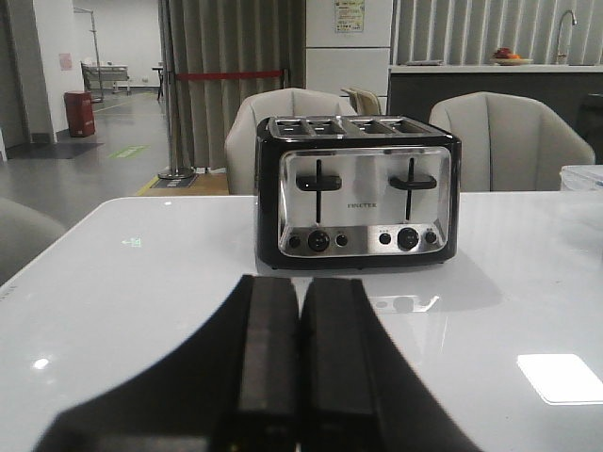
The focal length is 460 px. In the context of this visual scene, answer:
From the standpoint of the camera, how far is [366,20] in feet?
11.04

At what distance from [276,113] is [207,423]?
155.5 centimetres

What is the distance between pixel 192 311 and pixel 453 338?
0.914ft

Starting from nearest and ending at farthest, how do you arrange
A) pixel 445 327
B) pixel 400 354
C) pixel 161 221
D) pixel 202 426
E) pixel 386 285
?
pixel 202 426 < pixel 400 354 < pixel 445 327 < pixel 386 285 < pixel 161 221

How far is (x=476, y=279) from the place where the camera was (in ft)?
1.94

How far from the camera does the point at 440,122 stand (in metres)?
1.39

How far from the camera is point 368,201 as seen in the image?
58.3 centimetres

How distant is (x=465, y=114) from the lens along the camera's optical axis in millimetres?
1439

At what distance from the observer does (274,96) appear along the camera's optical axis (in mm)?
1595

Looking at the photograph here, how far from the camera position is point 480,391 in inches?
15.50

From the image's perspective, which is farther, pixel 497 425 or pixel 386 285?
pixel 386 285

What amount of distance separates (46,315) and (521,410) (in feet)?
1.56

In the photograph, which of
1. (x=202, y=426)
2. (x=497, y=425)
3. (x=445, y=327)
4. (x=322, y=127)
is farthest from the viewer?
(x=322, y=127)

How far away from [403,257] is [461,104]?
3.264 ft

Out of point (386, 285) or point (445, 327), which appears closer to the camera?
point (445, 327)

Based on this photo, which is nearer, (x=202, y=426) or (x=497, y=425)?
(x=202, y=426)

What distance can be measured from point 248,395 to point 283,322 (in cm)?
2.5

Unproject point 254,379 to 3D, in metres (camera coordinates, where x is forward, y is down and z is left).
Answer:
(0.079, 0.030, 0.008)

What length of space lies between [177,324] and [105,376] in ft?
0.30

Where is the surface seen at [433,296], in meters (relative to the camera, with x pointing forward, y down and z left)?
(0.549, 0.108, -0.156)

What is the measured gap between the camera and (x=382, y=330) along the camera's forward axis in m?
0.09

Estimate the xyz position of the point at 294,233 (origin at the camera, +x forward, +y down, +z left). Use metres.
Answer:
(0.584, 0.036, 0.010)

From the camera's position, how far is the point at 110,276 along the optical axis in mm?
598
